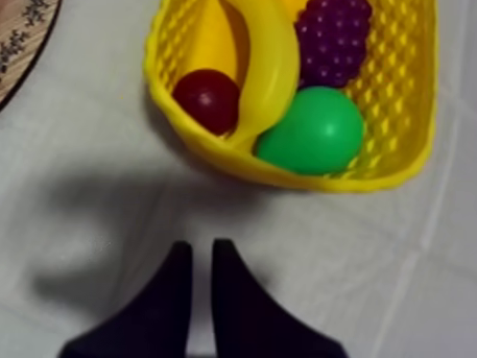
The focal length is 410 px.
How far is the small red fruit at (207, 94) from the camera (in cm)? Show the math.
Real size ≈ 4.3 cm
Edge pixels: (187, 74), (236, 123)
Size in pixels = √((236 − 187)² + (123 − 74)²) = 69 px
Depth = focal length × real size / size in pixels = 410 × 4.3 / 69 = 25.6 cm
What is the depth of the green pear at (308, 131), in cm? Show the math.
Real size ≈ 5.2 cm
Edge pixels: (286, 112), (347, 165)
Size in pixels = √((347 − 286)² + (165 − 112)²) = 81 px
Depth = focal length × real size / size in pixels = 410 × 5.2 / 81 = 26.3 cm
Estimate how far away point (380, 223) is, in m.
0.319
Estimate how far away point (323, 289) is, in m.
0.300
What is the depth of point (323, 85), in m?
0.288
